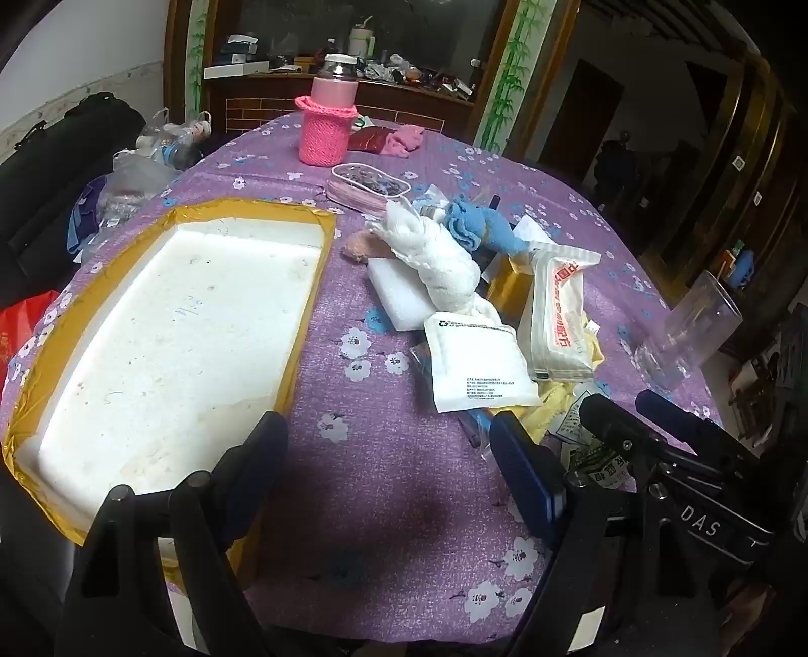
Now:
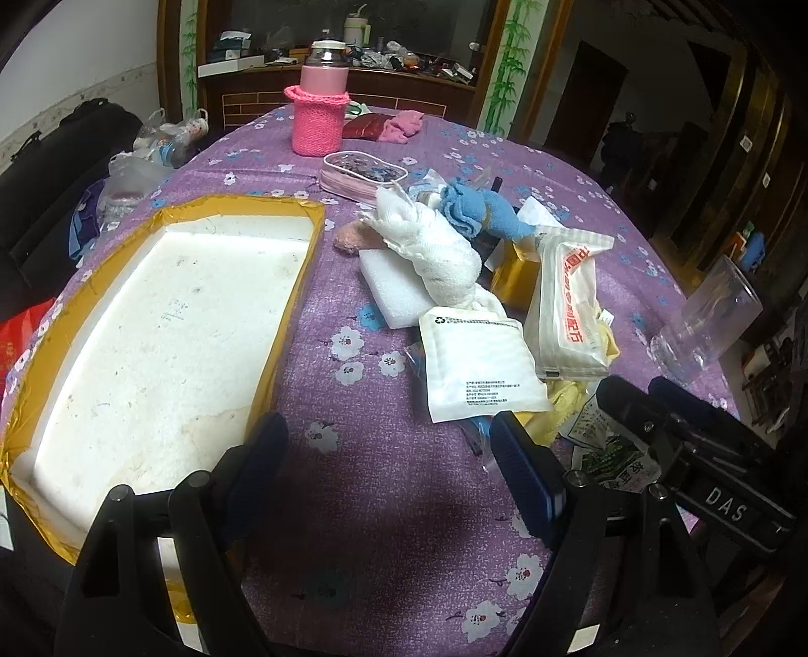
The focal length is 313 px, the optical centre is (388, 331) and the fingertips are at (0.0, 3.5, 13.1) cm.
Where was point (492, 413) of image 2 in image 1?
[491, 409]
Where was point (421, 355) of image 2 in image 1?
[426, 354]
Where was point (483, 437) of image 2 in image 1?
[480, 430]
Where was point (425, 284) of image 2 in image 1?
[429, 291]
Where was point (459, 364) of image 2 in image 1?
[460, 363]
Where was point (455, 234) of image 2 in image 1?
[458, 247]
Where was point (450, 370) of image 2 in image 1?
[453, 367]
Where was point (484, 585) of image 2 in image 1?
[484, 566]
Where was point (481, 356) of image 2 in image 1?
[480, 356]
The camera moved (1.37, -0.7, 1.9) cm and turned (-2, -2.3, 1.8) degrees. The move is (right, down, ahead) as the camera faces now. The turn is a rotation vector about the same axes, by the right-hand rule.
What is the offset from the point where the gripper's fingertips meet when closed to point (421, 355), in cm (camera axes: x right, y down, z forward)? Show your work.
Match in image 1: (426, 354)
Lens distortion: small
Without the rotation = (426, 354) rotated by (2, 2.3, -1.8) degrees = (439, 342)
Parallax in x = 439 - 421 = 18 px
Pixels from centre = 439 - 388 = 51 px
Depth = (focal length * move right - pixels from centre * move ahead) / parallax = (313 * 1.37 - 51 * 1.9) / 18 = (428.81 - 96.9) / 18 = 331.91 / 18 = 18.4 cm
Right of the camera = (x - centre x) * depth / focal length = (421 - 388) * 18.4 / 313 = 1.9 cm
Down from the camera = (y - centre y) * depth / focal length = (355 - 331) * 18.4 / 313 = 1.4 cm
From the fingertips = (right, down, depth) - fingertips = (1.9, 1.4, 18.4) - (0.0, 3.5, 13.1) = (1.9, -2.1, 5.3) cm
Would the fingertips close on that exact spot? no
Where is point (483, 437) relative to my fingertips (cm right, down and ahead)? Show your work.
Match in image 1: (480, 430)
Lens distortion: small
Without the rotation = (480, 430) rotated by (2, 2.3, -1.8) degrees = (496, 416)
Parallax in y = 416 - 437 = -21 px
Pixels from centre = 416 - 331 = 85 px
Depth = (focal length * move down - pixels from centre * move ahead) / parallax = (313 * (-0.7) - 85 * 1.9) / (-21) = (-219.1 - 161.5) / (-21) = -380.6 / (-21) = 18.1 cm
Right of the camera ≈ 5.9 cm
Down from the camera ≈ 6.6 cm
From the fingertips = (right, down, depth) - fingertips = (5.9, 6.6, 18.1) - (0.0, 3.5, 13.1) = (5.9, 3.1, 5.0) cm
Would the fingertips close on that exact spot? no
